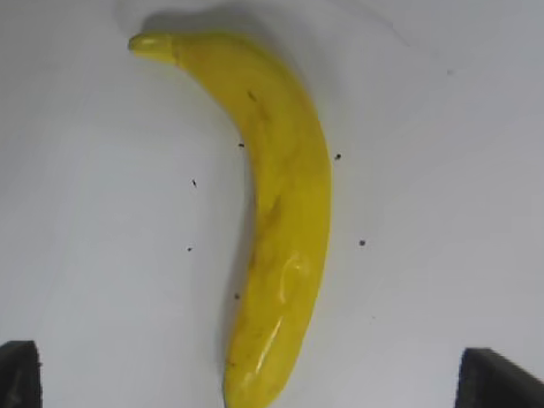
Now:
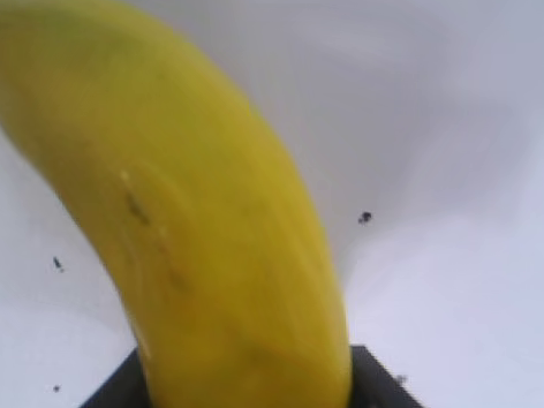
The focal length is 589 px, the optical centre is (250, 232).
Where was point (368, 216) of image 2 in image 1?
[341, 158]
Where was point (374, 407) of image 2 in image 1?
on the gripper
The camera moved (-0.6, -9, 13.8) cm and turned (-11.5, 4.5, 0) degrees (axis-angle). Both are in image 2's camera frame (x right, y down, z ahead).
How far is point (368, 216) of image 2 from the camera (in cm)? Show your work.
Match in image 1: (341, 158)
Lens distortion: small
Corrected for the turn = (341, 158) rotated by (11.5, -4.5, 0) degrees = (297, 34)
Disparity in y = 34 - 216 = -182 px
Pixels from centre = 34 - 232 = -198 px
Depth = (focal length * move down - pixels from centre * move ahead) / disparity = (589 * (-9) - (-198) * 13.8) / (-182) = (-5301 - (-2732.4)) / (-182) = -2568.6 / (-182) = 14.1 cm
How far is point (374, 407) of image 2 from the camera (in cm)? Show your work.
Match in image 1: it moves with the camera, so can't triangulate
Estimated depth: about 9.3 cm
